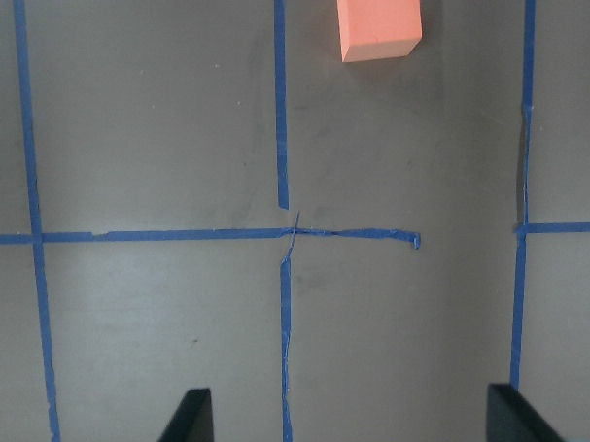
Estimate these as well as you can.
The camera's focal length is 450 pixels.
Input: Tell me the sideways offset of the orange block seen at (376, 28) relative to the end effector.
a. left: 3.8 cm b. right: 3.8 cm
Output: b
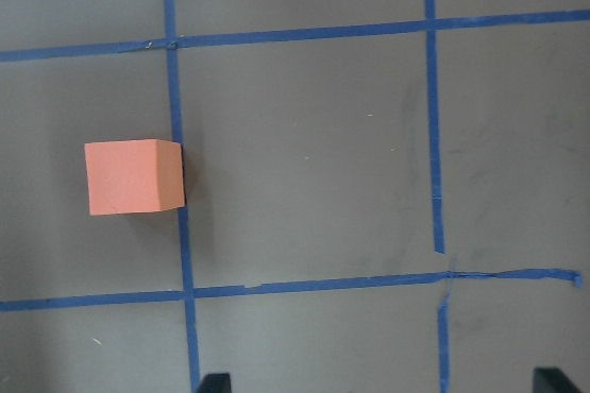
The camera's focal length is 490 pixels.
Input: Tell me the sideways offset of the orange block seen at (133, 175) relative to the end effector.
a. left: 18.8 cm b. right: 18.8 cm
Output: a
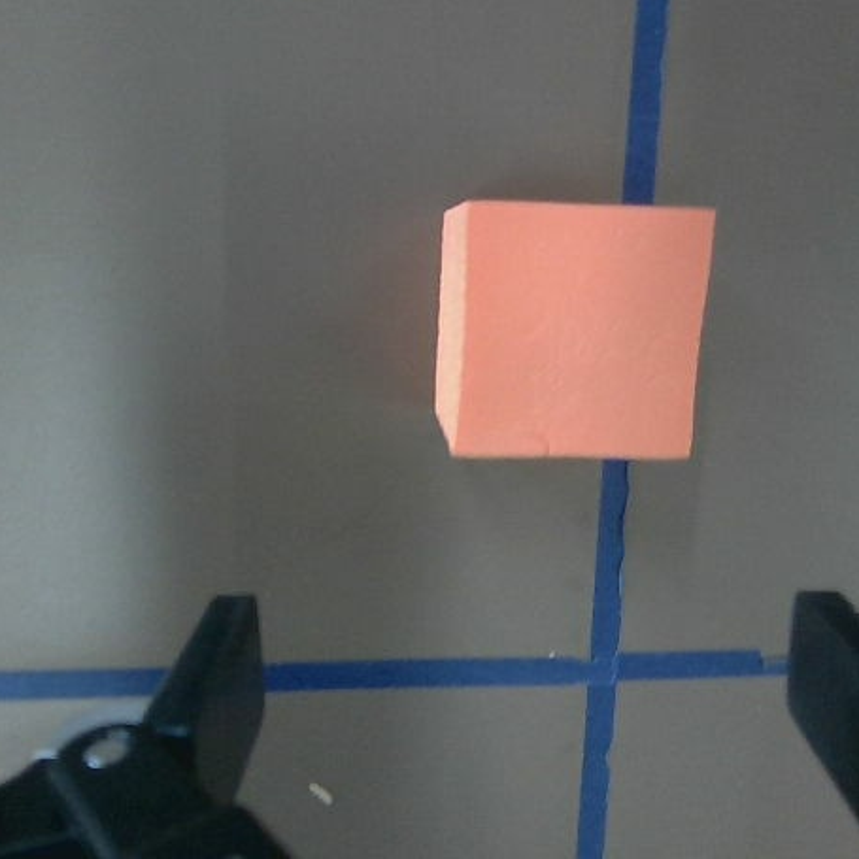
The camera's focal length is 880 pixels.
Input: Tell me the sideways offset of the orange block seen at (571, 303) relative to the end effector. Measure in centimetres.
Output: Right: 1.4 cm
